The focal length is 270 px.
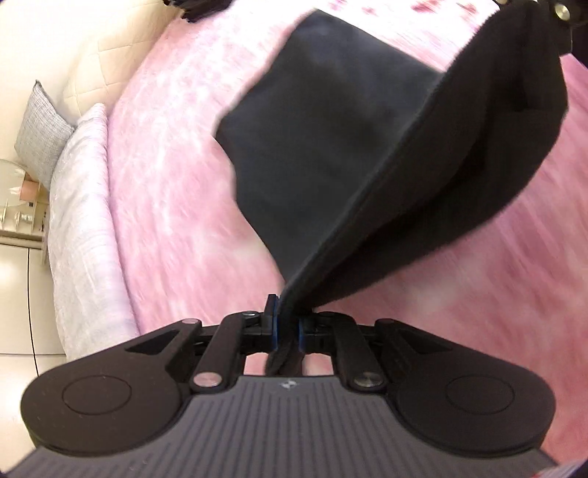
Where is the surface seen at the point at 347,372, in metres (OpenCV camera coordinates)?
(0.015, 0.035, 0.065)

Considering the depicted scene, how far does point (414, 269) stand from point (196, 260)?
13.43 inches

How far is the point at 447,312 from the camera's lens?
0.218m

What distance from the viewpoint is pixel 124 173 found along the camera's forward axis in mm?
699

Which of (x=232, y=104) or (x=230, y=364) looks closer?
(x=230, y=364)

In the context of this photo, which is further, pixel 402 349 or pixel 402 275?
pixel 402 275

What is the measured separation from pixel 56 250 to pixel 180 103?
0.632 meters

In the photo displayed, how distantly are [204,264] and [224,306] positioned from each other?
0.080 metres

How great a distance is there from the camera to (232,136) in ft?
1.334

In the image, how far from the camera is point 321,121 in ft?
1.025

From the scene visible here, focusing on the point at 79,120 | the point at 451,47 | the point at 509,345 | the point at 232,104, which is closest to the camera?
the point at 509,345

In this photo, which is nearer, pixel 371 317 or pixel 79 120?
pixel 371 317

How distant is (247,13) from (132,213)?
22.63 inches

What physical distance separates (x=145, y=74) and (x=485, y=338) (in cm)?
113.6

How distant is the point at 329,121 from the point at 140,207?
1.683ft

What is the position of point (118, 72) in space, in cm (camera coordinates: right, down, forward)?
(-69.6, -66.4, 78.7)

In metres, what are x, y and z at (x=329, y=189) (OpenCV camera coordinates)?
(0.043, -0.054, 0.302)

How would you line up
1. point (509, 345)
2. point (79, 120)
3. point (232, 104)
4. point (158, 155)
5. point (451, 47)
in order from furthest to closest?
point (79, 120) → point (158, 155) → point (232, 104) → point (451, 47) → point (509, 345)

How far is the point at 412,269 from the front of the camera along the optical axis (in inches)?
9.51

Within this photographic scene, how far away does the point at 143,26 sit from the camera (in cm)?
68.5

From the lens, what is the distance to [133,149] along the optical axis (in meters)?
0.683

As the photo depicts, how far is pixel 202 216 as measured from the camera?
1.445ft

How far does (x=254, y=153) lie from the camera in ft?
1.225
